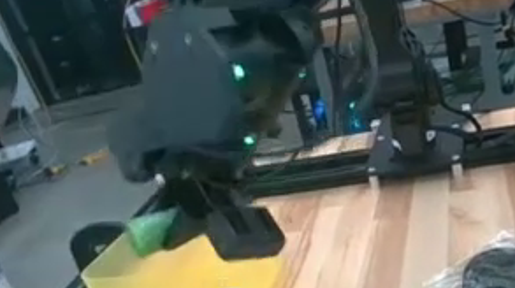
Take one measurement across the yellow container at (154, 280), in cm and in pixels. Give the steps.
Actual size ≈ 19.4 cm
Opposite edges: (83, 280), (275, 280)
Apparent size = 275 - 83 = 192 px
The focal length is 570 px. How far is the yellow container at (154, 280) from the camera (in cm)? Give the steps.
Distance = focal length * actual size / apparent size = 570 * 19.4 / 192 = 57.6 cm
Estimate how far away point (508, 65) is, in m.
3.04
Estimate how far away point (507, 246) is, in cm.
54.4
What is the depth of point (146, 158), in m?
0.37
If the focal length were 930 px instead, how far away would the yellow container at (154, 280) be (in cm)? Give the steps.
Distance = focal length * actual size / apparent size = 930 * 19.4 / 192 = 94.0 cm
